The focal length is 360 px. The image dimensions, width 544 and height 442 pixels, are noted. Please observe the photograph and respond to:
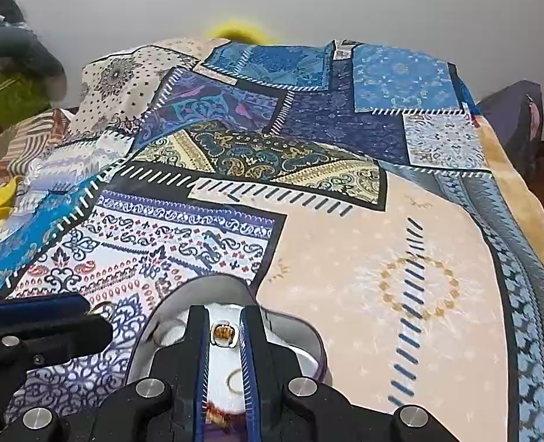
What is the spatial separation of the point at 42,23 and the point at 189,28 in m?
0.779

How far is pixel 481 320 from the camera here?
0.187 meters

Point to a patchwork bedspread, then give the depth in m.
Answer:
(405, 217), 0.274 m

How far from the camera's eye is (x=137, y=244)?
0.269 meters

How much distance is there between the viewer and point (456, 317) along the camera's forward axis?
193 mm

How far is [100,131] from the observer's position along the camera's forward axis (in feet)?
1.783

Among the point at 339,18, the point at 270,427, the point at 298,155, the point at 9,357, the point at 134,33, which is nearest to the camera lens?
the point at 270,427

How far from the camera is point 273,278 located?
9.49 inches

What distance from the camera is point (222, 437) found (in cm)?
14.2

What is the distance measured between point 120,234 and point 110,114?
14.41 inches

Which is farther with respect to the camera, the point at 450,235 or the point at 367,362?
the point at 450,235

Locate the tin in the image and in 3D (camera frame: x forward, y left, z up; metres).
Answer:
(314,345), at (0.163, -0.021, -0.059)

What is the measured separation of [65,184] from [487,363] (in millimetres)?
566

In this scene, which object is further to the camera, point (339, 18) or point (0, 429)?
point (339, 18)

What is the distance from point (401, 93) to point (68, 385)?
61.9 centimetres

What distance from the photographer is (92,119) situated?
56.9 centimetres

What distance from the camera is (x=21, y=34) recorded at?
1.195 m

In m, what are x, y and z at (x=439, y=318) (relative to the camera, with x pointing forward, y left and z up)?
(0.195, -0.102, -0.057)

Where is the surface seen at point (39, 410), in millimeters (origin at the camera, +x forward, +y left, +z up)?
(58, 48, -41)
